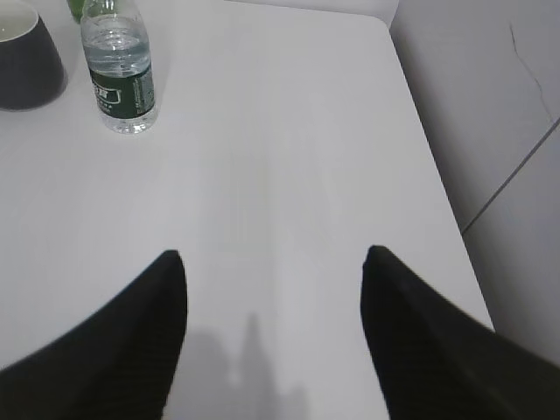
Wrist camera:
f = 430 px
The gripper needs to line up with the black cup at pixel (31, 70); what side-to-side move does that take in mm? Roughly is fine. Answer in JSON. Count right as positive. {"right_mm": -231}
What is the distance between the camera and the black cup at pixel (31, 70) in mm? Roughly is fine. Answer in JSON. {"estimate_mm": 419}
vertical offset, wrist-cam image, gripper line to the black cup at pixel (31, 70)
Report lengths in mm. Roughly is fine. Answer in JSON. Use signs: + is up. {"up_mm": 9}
